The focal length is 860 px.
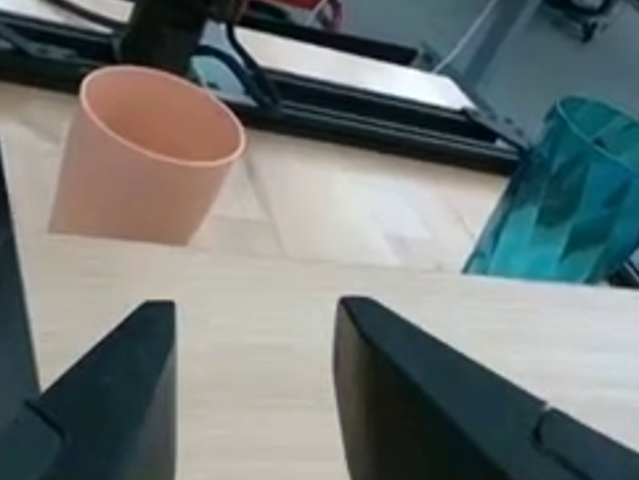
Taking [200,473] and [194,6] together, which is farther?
[194,6]

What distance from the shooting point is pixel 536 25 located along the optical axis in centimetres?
451.7

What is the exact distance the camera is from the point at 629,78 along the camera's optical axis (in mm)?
4367

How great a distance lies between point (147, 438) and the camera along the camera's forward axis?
7.3 centimetres

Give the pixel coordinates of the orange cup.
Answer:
(147, 149)

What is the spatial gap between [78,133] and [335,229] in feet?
0.930

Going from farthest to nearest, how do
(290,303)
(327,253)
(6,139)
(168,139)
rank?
(327,253)
(6,139)
(168,139)
(290,303)

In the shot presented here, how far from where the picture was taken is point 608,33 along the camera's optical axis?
4895mm

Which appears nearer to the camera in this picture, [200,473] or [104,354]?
[104,354]

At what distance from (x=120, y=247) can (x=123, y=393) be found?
0.624ft

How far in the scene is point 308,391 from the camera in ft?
0.816

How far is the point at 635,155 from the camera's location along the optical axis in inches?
20.67

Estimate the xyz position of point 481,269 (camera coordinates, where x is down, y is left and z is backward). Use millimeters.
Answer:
(17, -98, -566)

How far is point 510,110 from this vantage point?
3.402m

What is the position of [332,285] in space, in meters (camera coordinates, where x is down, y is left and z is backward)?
(0.015, -0.003, -0.296)

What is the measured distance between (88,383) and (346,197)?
0.576m

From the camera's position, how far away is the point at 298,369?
253 mm

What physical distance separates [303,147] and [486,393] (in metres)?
0.612
